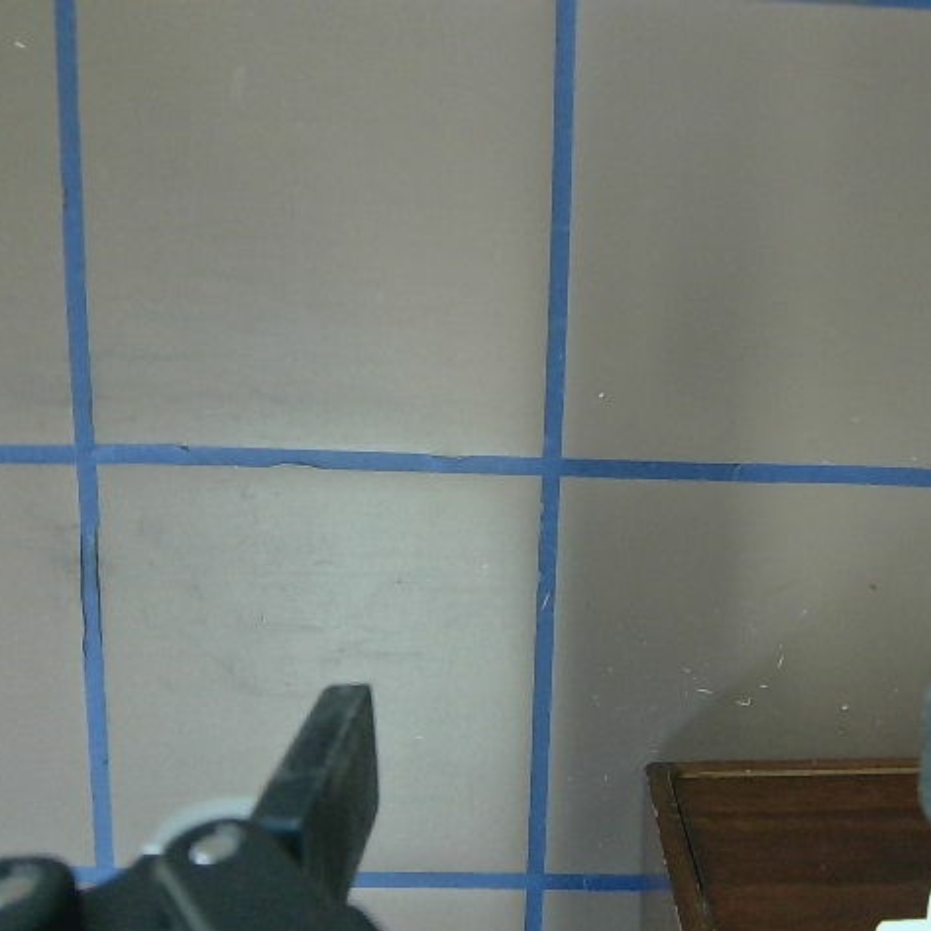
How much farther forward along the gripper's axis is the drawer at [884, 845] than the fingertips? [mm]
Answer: 235
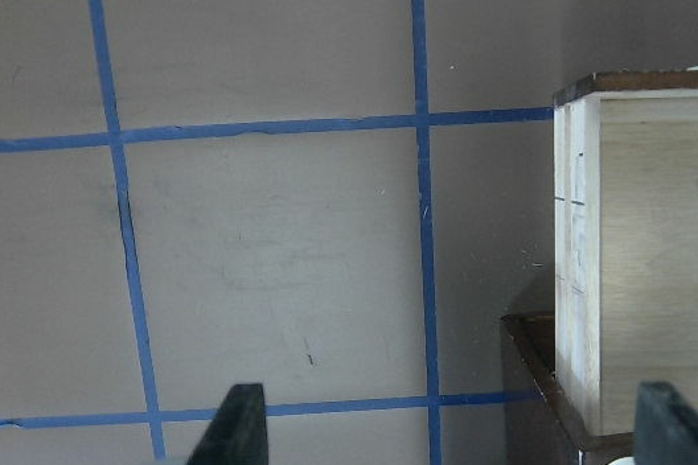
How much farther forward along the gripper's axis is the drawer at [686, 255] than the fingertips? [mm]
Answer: 225
